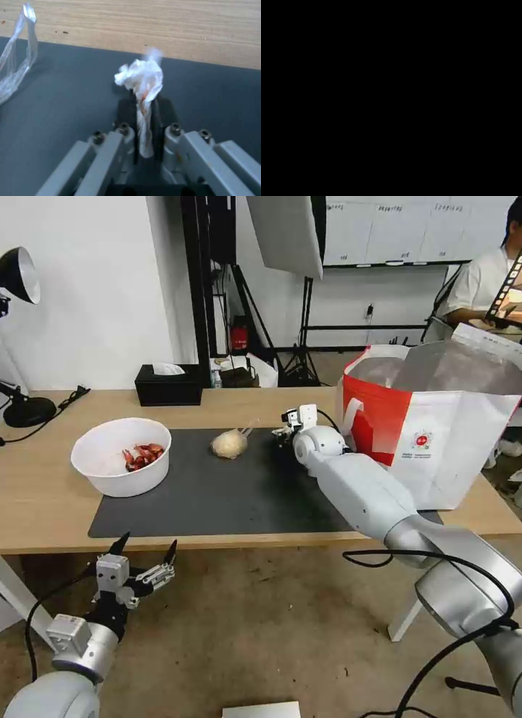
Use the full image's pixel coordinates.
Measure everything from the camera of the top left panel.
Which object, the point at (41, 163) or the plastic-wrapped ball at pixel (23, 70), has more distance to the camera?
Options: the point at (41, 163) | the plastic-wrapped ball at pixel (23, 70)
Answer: the plastic-wrapped ball at pixel (23, 70)
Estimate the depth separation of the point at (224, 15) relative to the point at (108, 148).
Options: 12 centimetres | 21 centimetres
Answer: 12 centimetres
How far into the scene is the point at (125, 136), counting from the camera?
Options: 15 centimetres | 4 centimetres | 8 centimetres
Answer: 8 centimetres
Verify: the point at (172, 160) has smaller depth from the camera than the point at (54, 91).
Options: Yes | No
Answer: Yes
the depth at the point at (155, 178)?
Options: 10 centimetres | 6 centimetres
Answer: 10 centimetres
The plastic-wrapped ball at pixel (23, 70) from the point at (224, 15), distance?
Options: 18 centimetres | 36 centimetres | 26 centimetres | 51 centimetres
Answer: 26 centimetres
